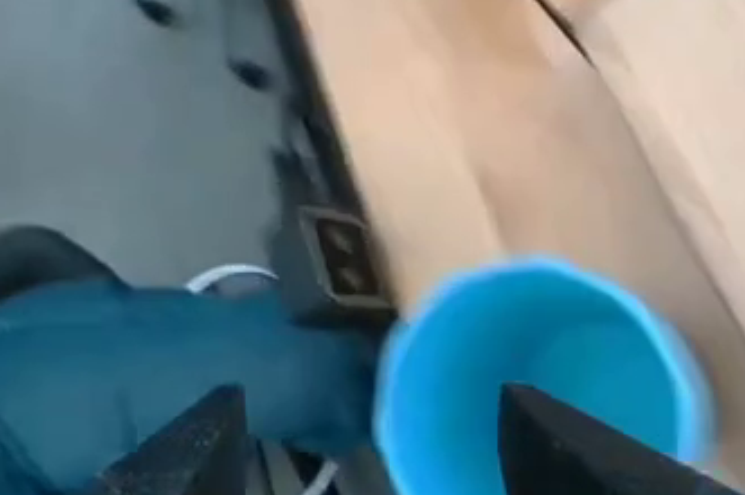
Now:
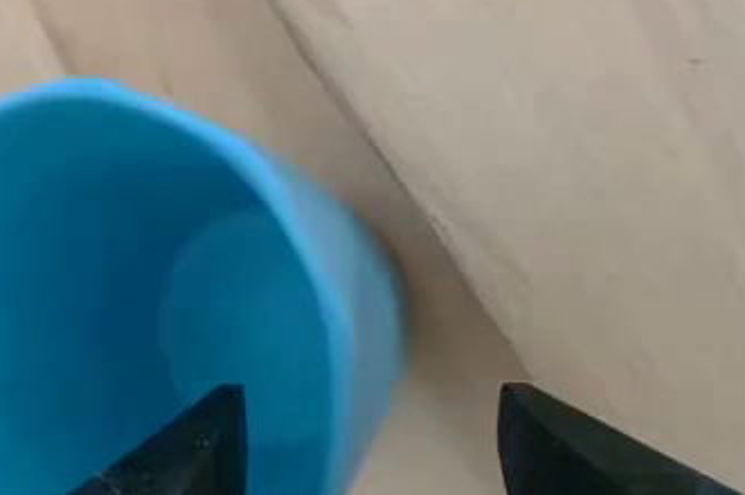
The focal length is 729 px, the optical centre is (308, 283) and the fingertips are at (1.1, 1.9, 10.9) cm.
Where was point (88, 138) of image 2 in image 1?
[534, 292]
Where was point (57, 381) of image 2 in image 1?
[483, 413]
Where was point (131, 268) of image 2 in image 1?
[530, 351]
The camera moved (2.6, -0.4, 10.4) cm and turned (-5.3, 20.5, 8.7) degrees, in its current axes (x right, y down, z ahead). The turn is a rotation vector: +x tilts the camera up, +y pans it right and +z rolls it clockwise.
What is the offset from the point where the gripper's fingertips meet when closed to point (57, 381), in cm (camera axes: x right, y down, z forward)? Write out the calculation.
Same point in image 1: (483, 413)
Lens distortion: small
With the camera's turn undone = (483, 413) rotated by (5.3, -20.5, -8.7) degrees = (231, 334)
Shift in x = 231 - 57 = 174 px
Pixels from centre = 231 - 308 = -77 px
Depth = (focal length * move right - pixels from centre * move ahead) / shift = (729 * 2.6 - (-77) * 10.4) / 174 = (1895.4 - (-800.8)) / 174 = 2696.2 / 174 = 15.5 cm
Right of the camera = (x - centre x) * depth / focal length = (57 - 308) * 15.5 / 729 = -5.3 cm
Down from the camera = (y - centre y) * depth / focal length = (381 - 283) * 15.5 / 729 = 2.1 cm
Offset = (right, down, depth) - fingertips = (-5.3, 2.1, 15.5) - (1.1, 1.9, 10.9) = (-6.4, 0.2, 4.6) cm
Between the fingers? no
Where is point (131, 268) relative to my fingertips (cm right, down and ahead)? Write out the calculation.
Same point in image 1: (530, 351)
Lens distortion: small
With the camera's turn undone = (530, 351) rotated by (5.3, -20.5, -8.7) degrees = (265, 268)
Shift in x = 265 - 131 = 134 px
Pixels from centre = 265 - 308 = -43 px
Depth = (focal length * move right - pixels from centre * move ahead) / shift = (729 * 2.6 - (-43) * 10.4) / 134 = (1895.4 - (-447.2)) / 134 = 2342.6 / 134 = 17.5 cm
Right of the camera = (x - centre x) * depth / focal length = (131 - 308) * 17.5 / 729 = -4.2 cm
Down from the camera = (y - centre y) * depth / focal length = (268 - 283) * 17.5 / 729 = -0.4 cm
Offset = (right, down, depth) - fingertips = (-4.2, -0.4, 17.5) - (1.1, 1.9, 10.9) = (-5.3, -2.3, 6.6) cm
Between the fingers? no
